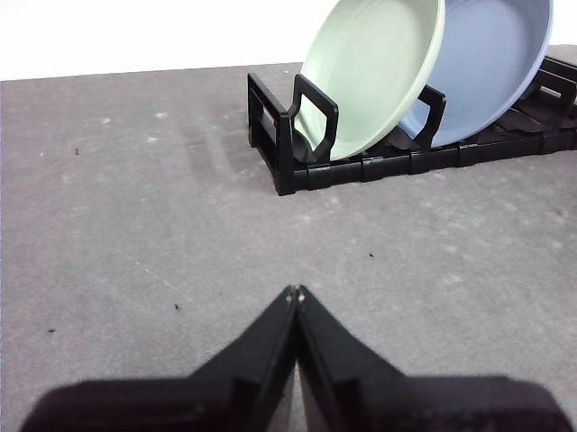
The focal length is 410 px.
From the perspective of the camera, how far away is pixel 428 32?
34.1cm

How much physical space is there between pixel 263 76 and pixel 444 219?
0.43 meters

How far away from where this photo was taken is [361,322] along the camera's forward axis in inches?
10.31

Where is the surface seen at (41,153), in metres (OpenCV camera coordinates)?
(-0.263, -0.066, 0.426)

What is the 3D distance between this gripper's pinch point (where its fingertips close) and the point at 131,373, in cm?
14.4

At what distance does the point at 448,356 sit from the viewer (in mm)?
244

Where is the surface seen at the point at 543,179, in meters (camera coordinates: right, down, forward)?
(0.254, -0.038, 0.422)

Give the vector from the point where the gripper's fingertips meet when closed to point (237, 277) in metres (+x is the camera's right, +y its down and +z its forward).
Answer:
(-0.041, 0.016, 0.158)

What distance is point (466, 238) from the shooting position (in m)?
0.34

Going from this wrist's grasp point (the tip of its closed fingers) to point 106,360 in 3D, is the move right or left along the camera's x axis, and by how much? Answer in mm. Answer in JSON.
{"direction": "left", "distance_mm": 107}

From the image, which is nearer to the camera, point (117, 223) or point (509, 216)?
point (117, 223)

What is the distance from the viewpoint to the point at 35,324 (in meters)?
0.25

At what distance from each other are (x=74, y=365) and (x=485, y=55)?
1.463 feet

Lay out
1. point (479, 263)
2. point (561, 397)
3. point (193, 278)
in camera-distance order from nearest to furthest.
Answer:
point (561, 397) → point (193, 278) → point (479, 263)

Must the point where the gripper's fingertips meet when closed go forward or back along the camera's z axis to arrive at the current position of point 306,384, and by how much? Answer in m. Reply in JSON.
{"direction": "back", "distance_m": 0.029}

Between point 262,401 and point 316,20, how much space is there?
2.467 ft

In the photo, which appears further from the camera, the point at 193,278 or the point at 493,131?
the point at 493,131

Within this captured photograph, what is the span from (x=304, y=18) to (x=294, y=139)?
0.40 meters

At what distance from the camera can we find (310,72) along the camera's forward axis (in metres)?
0.46

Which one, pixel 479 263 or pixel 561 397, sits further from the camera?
pixel 479 263

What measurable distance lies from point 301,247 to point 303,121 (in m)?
0.18

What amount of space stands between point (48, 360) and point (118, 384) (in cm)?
21.8

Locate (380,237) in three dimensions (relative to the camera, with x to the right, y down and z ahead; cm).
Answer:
(6.9, 1.7, 33.4)

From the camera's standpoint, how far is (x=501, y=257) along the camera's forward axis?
31.8 cm

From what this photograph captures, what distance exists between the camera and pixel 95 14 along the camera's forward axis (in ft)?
1.97

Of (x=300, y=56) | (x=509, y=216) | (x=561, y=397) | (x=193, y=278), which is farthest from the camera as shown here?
(x=300, y=56)

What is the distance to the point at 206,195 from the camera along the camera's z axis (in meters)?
0.38
